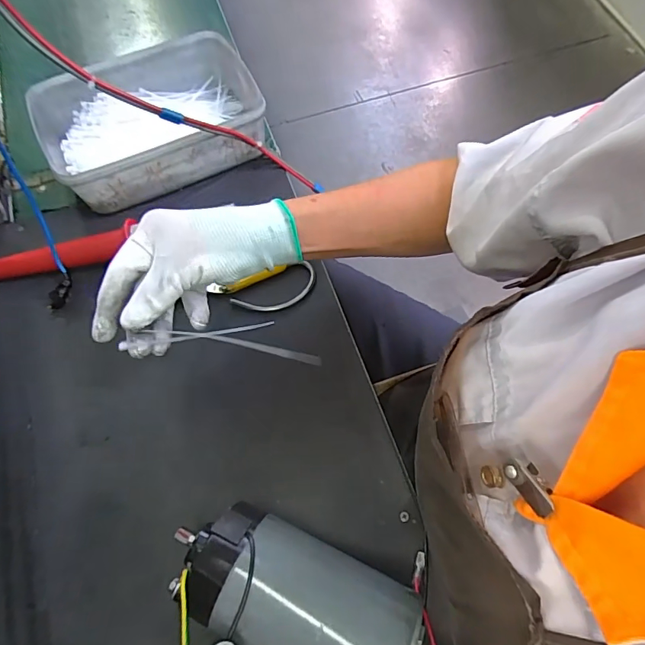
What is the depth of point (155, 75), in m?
0.467
